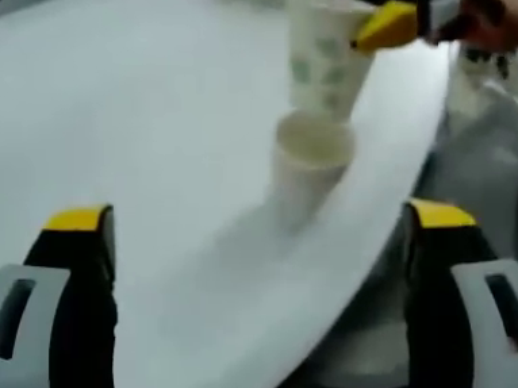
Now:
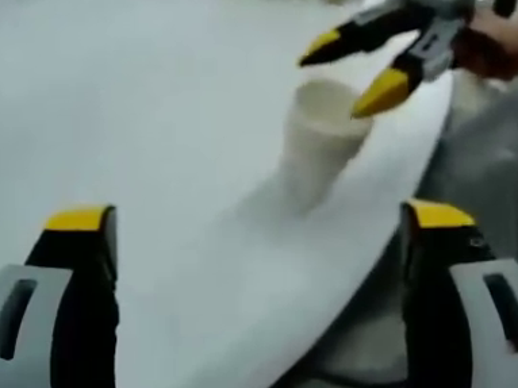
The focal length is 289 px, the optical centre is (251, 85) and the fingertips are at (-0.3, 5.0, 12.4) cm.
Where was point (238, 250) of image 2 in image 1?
[233, 269]
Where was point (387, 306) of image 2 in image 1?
[382, 314]
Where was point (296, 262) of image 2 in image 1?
[290, 278]
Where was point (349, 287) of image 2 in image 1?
[344, 296]
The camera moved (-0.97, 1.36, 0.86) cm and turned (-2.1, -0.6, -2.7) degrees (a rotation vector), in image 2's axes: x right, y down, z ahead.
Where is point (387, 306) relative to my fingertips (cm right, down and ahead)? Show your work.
In image 1: (382, 314)
Lens distortion: too large to triangulate
Depth by eye ~ 17.9 cm
Right of the camera ~ 12.1 cm
Down from the camera ~ 19.7 cm
Offset = (right, down, depth) - fingertips = (12.1, 19.7, 17.9) - (-0.3, 5.0, 12.4) = (12.4, 14.7, 5.5) cm
Would closing now pinch that exact spot? no
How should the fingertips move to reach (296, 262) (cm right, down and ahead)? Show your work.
In image 1: (290, 278)
Lens distortion: too large to triangulate
Depth by eye ~ 22.2 cm
Right of the camera ~ 4.1 cm
Down from the camera ~ 16.0 cm
Offset = (right, down, depth) - fingertips = (4.1, 16.0, 22.2) - (-0.3, 5.0, 12.4) = (4.4, 11.0, 9.8) cm
Would closing now pinch that exact spot? no
